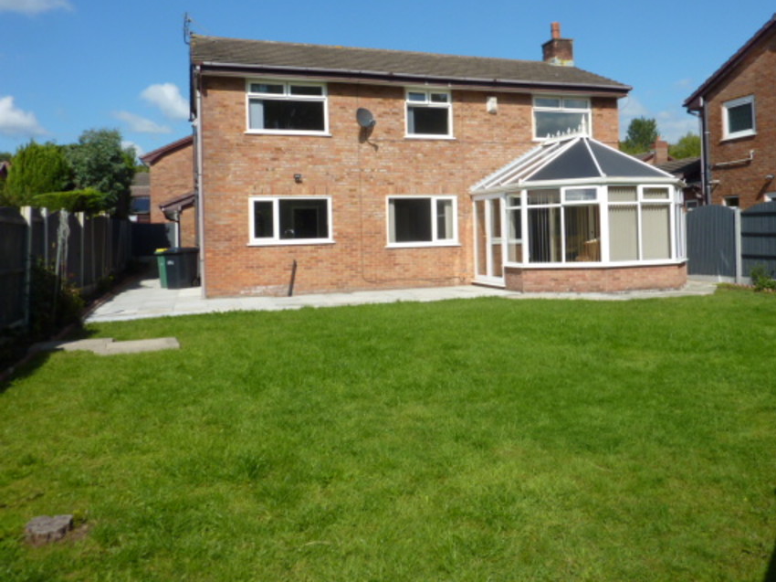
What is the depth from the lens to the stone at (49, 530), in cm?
338.6
